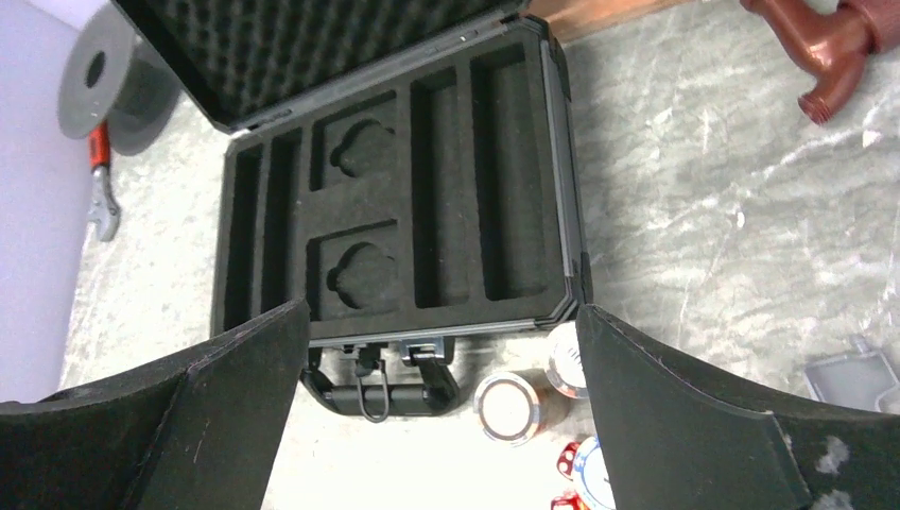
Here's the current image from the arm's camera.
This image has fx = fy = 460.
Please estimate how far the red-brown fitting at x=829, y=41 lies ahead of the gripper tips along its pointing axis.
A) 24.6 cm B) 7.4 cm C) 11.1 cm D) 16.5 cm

D) 16.5 cm

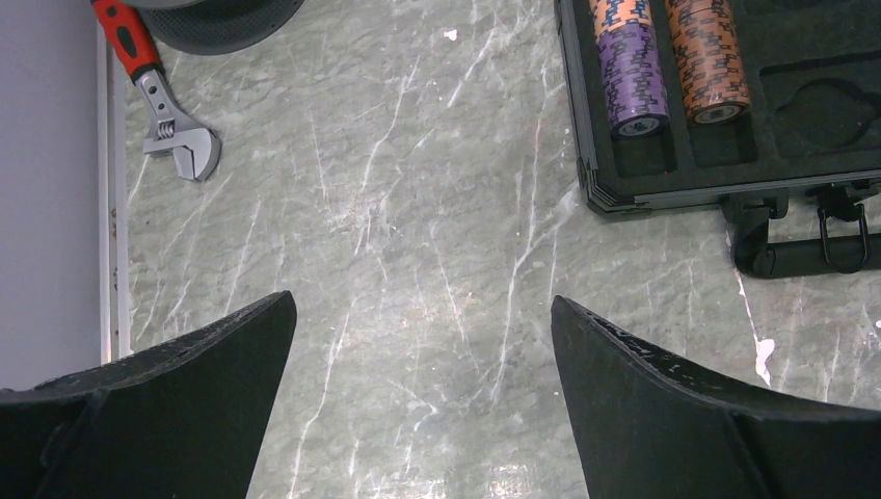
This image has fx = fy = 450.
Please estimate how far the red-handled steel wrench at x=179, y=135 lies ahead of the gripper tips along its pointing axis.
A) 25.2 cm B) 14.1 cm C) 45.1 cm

A) 25.2 cm

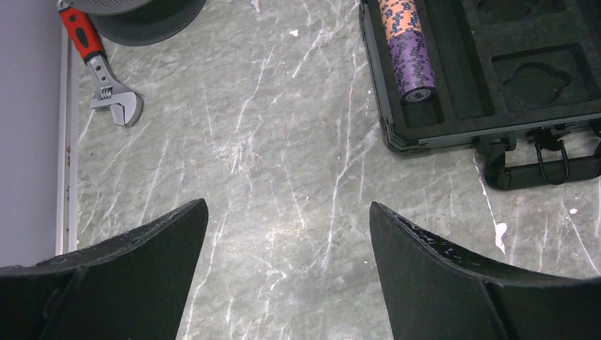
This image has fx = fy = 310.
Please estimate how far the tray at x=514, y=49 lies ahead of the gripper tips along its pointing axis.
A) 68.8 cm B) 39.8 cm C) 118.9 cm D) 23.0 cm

D) 23.0 cm

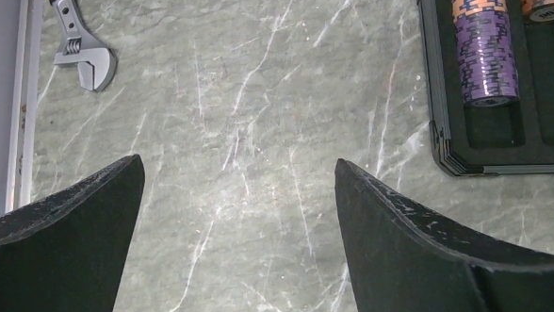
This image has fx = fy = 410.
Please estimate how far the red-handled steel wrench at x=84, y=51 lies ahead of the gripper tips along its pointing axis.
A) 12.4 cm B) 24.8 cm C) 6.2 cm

B) 24.8 cm

